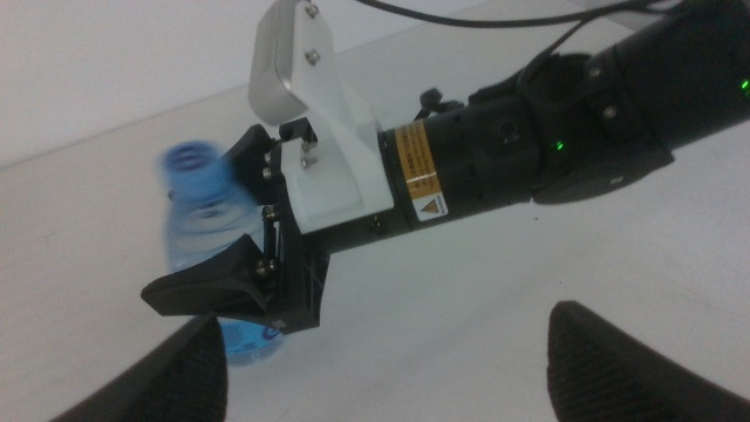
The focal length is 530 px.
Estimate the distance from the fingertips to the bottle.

18.0 cm

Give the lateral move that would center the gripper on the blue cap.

9.1 cm left

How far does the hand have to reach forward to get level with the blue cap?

15.3 cm

